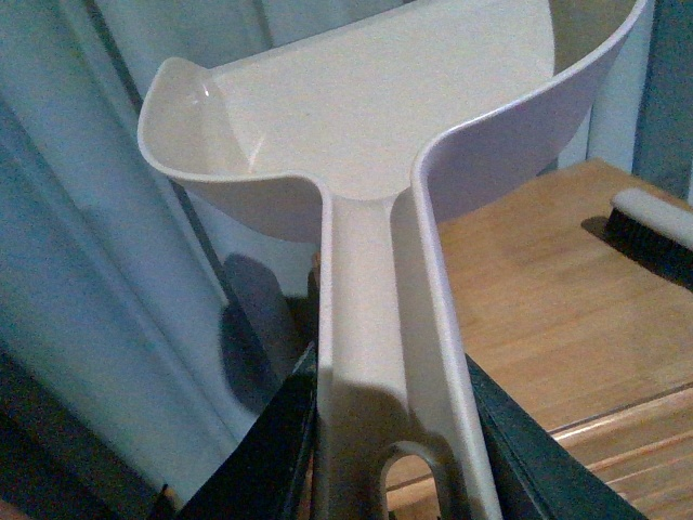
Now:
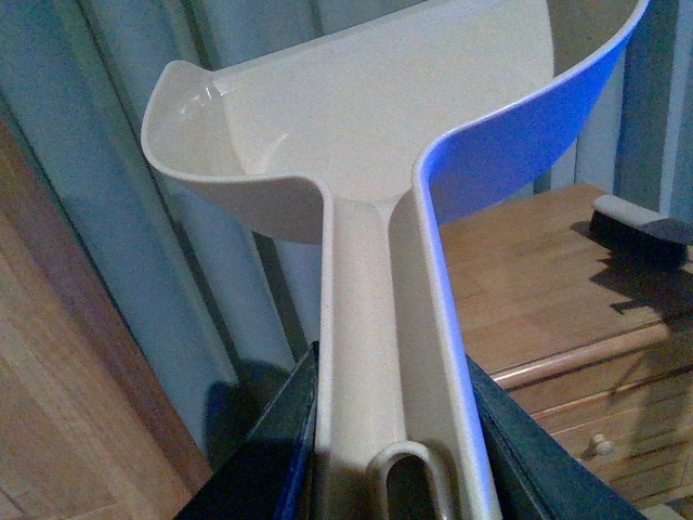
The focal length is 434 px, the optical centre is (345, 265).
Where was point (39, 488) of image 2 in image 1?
out of view
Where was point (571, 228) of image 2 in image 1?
[583, 226]
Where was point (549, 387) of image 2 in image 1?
hidden
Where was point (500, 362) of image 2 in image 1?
hidden
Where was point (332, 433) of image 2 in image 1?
moved
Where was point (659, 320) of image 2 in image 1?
out of view
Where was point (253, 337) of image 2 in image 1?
[210, 357]
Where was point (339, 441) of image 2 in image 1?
moved
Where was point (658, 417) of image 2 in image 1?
out of view
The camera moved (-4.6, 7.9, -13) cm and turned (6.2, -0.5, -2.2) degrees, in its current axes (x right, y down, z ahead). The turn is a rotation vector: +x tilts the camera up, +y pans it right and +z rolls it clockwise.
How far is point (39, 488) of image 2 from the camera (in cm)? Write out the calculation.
In image 1: out of view, so can't triangulate
Depth ≈ 37.2 cm
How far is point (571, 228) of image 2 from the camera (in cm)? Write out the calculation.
In image 1: (583, 226)
Lens distortion: small
Without the rotation = (583, 226) rotated by (-6.2, 0.5, 2.2) degrees = (588, 282)
Parallax in y = 282 - 228 = 54 px
Pixels from centre = 282 - 265 = 17 px
Depth = (focal length × move down - pixels from centre × move ahead) / parallax = (434 × 7.9 - 17 × (-13)) / 54 = (3428.6 - (-221)) / 54 = 3649.6 / 54 = 67.6 cm
